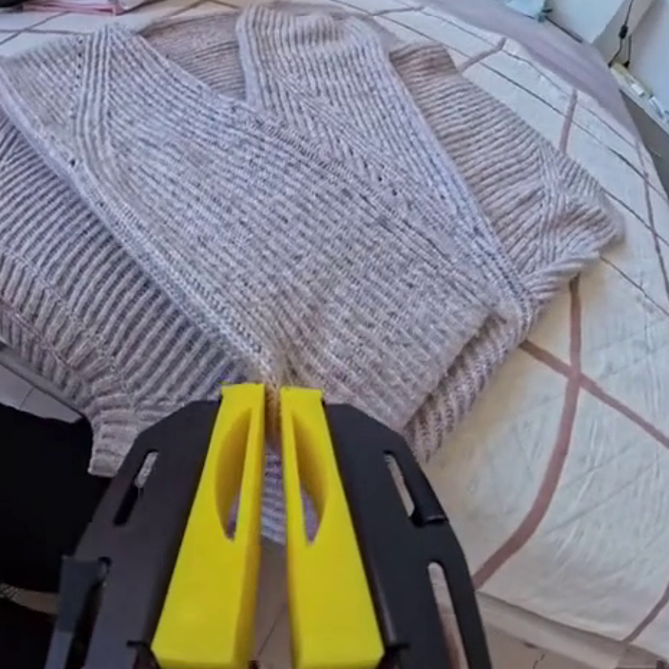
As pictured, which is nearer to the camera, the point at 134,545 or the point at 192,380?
the point at 134,545

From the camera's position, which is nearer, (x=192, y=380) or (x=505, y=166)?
(x=192, y=380)

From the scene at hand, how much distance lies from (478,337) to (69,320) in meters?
0.264

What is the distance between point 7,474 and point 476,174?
49.3cm

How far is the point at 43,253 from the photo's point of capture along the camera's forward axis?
234 mm

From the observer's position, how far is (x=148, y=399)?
0.237 m

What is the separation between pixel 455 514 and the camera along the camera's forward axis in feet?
0.788

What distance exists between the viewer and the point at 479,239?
275 millimetres

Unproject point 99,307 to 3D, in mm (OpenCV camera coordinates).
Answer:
(-148, -24, 232)

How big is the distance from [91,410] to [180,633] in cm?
25.9

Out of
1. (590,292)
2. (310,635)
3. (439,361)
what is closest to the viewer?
(310,635)

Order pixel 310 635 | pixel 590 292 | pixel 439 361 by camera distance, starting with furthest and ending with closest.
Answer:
pixel 590 292, pixel 439 361, pixel 310 635

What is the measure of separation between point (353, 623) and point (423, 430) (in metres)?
0.173

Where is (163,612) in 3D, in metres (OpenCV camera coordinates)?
(-0.028, 0.046, 0.052)

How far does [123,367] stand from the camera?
0.776ft

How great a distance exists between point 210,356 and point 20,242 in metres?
0.173

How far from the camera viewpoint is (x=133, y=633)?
47 mm

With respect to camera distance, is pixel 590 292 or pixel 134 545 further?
pixel 590 292

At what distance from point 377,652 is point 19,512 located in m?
0.307

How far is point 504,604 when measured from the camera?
0.307 m

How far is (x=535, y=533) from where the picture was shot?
23.8 cm

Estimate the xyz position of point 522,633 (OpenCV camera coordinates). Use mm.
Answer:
(214, 294, 320)

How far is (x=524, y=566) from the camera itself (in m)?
0.241
